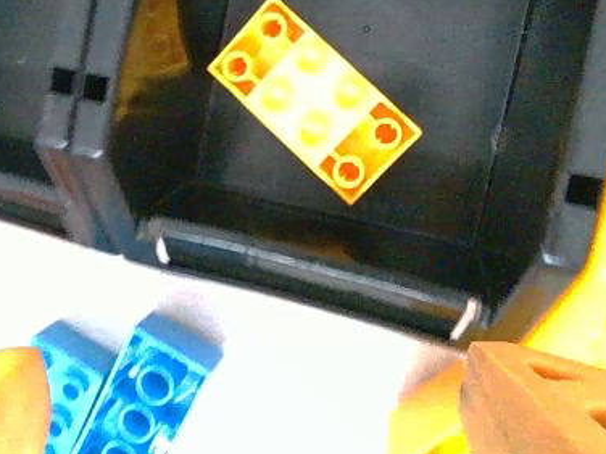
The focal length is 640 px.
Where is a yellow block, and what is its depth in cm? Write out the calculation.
Pixel: (279, 68)
Edge pixels: (240, 33), (385, 168)
Size in the image = sqrt((385 - 240)^2 + (168 - 33)^2) = 198 px
Real size ≈ 6.3 cm
Distance = focal length * real size / size in the image = 640 * 6.3 / 198 = 20.4 cm
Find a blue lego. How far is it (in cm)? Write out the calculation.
Pixel: (161, 369)
Edge pixels: (103, 391), (176, 430)
Size in the image = sqrt((176 - 103)^2 + (430 - 391)^2) = 83 px
Real size ≈ 2.9 cm
Distance = focal length * real size / size in the image = 640 * 2.9 / 83 = 22.4 cm
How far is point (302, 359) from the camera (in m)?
0.227
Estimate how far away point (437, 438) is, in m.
0.174
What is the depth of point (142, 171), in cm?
18.1
